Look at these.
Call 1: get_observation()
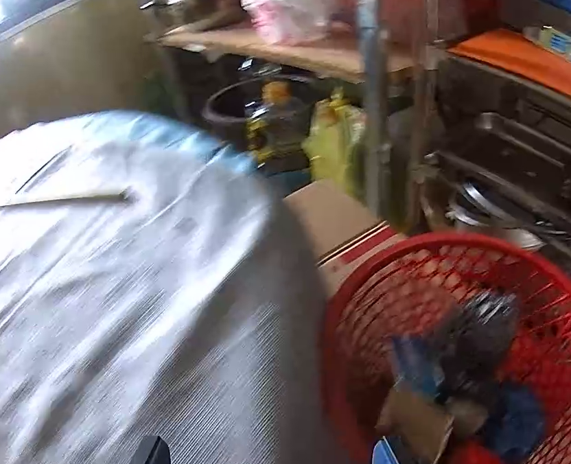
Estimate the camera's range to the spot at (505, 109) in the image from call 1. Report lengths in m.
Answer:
0.796
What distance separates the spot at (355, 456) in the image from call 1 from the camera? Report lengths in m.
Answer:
0.224
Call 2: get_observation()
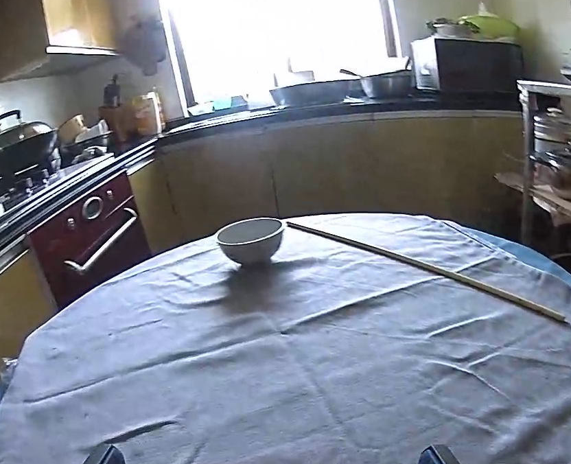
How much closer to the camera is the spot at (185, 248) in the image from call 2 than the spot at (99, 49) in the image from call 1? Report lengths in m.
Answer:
0.506
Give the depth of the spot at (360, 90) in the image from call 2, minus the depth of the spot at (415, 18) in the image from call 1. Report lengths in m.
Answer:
1.490
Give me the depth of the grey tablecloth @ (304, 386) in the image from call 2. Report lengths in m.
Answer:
0.406
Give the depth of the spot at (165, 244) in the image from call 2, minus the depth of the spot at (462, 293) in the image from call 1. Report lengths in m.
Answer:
1.207
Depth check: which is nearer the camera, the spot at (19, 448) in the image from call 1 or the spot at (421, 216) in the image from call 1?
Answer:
spot at (19, 448) in the image from call 1
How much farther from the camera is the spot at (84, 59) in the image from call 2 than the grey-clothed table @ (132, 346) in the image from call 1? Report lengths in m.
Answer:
1.489
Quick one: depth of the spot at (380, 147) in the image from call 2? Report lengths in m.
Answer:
1.635
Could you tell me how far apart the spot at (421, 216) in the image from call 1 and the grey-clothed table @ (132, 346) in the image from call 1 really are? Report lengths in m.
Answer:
0.554
